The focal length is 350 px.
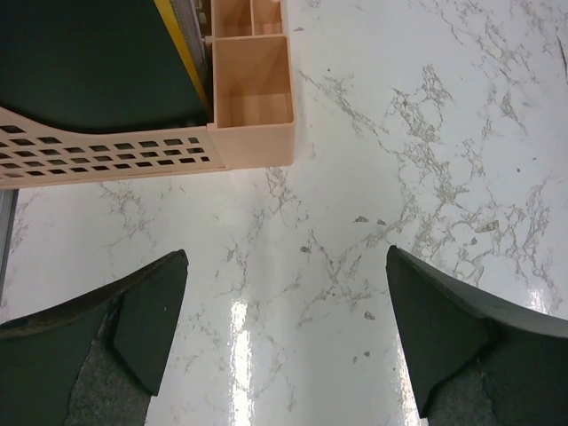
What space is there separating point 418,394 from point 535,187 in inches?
12.95

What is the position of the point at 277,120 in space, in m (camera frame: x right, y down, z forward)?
(-0.012, -0.099, 0.365)

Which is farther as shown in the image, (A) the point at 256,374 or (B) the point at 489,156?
(B) the point at 489,156

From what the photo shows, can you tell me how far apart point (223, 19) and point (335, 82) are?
131 millimetres

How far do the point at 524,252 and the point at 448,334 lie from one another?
12.17 inches

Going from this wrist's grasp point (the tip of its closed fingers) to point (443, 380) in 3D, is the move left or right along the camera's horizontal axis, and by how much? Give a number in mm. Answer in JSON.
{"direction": "right", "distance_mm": 44}

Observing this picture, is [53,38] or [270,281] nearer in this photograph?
[53,38]

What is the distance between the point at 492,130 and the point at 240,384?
1.178 ft

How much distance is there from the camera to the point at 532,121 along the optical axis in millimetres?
368

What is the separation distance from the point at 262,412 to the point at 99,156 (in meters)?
0.267

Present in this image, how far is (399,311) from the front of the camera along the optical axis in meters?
0.132

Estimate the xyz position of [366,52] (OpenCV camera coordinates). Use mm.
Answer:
(87, -180, 386)

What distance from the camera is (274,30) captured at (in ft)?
1.189

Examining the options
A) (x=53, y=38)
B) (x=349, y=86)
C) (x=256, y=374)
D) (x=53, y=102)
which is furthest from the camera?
(x=349, y=86)

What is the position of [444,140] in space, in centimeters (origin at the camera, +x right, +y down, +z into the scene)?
(16.3, -7.7, 36.3)

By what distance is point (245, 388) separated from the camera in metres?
0.310

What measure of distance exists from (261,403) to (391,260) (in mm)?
231

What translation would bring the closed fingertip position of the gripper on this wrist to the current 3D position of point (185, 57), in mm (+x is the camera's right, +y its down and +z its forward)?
(-67, -123, 80)

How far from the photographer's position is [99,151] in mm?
292

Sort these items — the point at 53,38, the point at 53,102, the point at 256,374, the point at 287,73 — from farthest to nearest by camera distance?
the point at 256,374
the point at 287,73
the point at 53,102
the point at 53,38

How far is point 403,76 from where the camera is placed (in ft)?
1.246

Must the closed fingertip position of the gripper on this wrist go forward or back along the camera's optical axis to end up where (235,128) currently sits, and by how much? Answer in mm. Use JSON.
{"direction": "forward", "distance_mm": 120}

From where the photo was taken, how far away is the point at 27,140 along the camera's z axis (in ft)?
0.874

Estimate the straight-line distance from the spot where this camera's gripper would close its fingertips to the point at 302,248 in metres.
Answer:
0.190

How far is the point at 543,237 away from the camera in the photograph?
13.40 inches

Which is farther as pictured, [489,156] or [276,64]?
[489,156]

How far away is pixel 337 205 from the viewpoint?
13.68 inches
